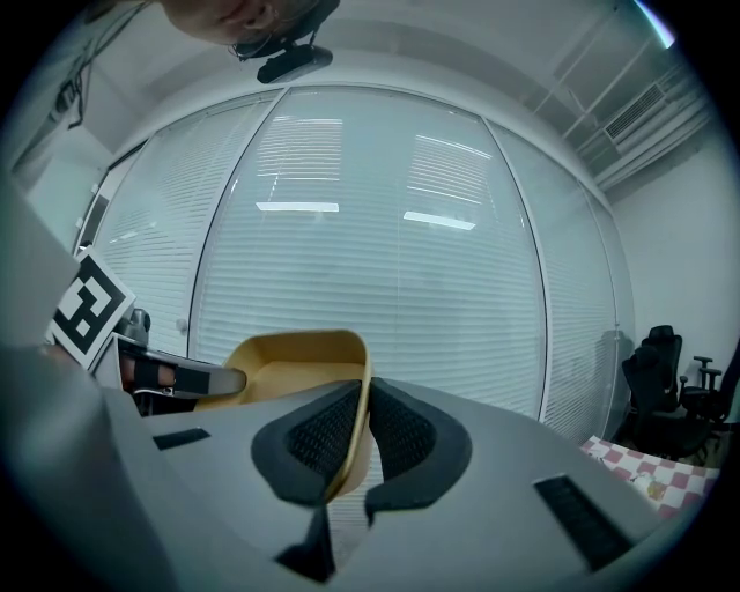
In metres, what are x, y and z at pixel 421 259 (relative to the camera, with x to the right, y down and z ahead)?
(0.135, -0.078, 0.429)

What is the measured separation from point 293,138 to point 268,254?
460mm

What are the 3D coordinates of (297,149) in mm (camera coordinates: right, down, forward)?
(-234, -465, 460)

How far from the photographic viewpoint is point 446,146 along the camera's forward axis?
533 millimetres

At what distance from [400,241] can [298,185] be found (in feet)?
1.081

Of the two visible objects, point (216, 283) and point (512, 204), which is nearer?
point (216, 283)

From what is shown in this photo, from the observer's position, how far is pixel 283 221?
41.0 centimetres

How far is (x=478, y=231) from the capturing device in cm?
46.5

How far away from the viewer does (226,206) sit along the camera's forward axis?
0.397 m

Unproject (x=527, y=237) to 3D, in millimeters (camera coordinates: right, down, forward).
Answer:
(576, -190, 484)

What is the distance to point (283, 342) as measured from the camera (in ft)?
0.501

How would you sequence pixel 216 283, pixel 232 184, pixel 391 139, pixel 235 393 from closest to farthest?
pixel 235 393, pixel 216 283, pixel 232 184, pixel 391 139

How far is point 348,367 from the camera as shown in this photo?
14.1 centimetres

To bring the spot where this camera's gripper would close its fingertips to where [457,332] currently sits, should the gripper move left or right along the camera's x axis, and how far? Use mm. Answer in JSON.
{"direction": "right", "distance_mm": 231}

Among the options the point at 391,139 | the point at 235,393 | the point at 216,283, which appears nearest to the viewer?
the point at 235,393

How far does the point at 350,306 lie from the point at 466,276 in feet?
1.040

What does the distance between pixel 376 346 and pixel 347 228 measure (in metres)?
0.295

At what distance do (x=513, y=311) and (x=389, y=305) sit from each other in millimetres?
388

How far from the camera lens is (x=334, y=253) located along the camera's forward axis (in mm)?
409

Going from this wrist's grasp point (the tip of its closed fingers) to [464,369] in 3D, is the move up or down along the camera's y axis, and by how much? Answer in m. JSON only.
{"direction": "down", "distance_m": 0.150}

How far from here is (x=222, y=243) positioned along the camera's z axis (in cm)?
37.9

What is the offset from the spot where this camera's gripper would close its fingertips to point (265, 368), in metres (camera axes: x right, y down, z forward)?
(-0.098, 0.027, 0.047)

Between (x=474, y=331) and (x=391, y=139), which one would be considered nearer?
(x=474, y=331)

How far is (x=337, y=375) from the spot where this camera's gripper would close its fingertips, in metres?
0.043

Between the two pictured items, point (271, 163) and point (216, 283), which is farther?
point (271, 163)

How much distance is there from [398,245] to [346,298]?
18.7 centimetres

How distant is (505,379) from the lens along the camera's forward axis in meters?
0.391
